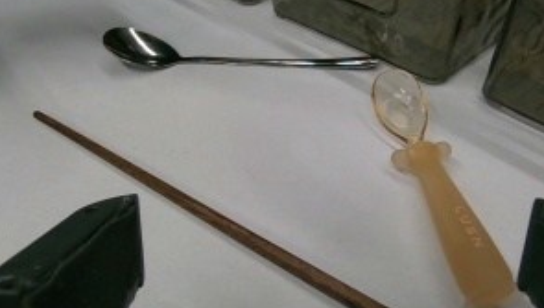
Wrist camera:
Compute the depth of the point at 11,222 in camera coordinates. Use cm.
19.5 cm, roughly.

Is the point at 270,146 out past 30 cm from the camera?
Nope.

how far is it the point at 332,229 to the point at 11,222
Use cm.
Straight line: 15.3 cm.

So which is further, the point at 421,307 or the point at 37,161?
I think the point at 37,161.

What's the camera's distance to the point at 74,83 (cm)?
About 28.0 cm.

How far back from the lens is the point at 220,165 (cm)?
Looks like 20.4 cm.

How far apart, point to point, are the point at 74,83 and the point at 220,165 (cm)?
It's about 14.2 cm.

